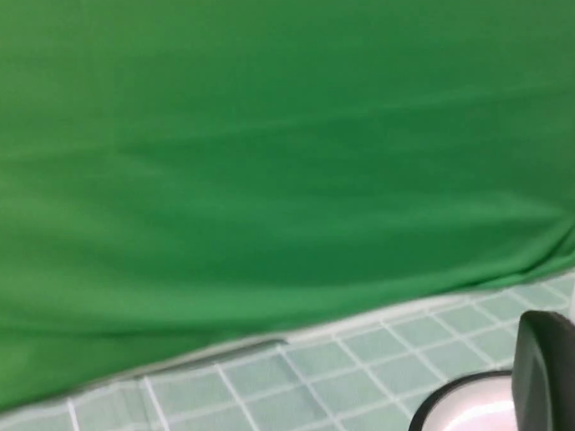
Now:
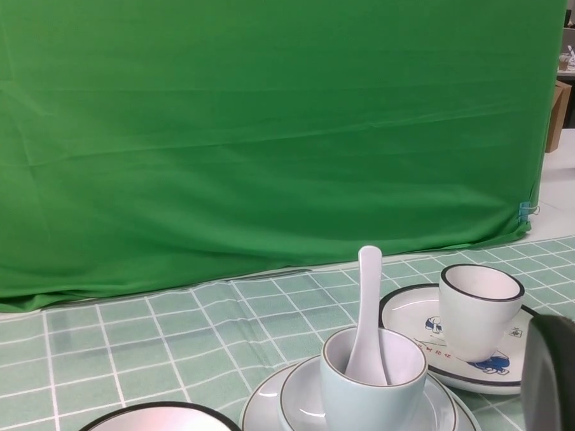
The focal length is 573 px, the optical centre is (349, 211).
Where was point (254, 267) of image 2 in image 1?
[187, 347]
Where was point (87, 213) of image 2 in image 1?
out of view
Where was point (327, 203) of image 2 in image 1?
[308, 234]
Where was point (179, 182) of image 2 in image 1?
[27, 218]
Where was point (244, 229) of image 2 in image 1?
[166, 288]
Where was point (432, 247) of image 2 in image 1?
[466, 284]
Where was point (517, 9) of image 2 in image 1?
out of view
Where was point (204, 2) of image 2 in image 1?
out of view
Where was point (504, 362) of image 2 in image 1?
out of view
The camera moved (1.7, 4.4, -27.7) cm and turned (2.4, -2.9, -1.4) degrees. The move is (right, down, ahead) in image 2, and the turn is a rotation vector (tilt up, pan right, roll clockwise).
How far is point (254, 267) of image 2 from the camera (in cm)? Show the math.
Same point in image 1: (187, 347)
Lens distortion: small
Corrected for the turn = (187, 347) rotated by (-2.4, 2.9, 1.4) degrees = (213, 367)
Parallax in y = 367 − 267 = 100 px
Pixels from centre = 367 − 211 = 156 px
Depth = (focal length × move down − pixels from centre × move ahead) ÷ parallax = (573 × 4.4 − 156 × (-27.7)) ÷ 100 = (2521.2 − (-4321.2)) ÷ 100 = 6842.4 ÷ 100 = 68.4 cm
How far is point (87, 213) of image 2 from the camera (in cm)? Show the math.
Same point in image 1: out of view, so can't triangulate
Depth ≈ 57.4 cm
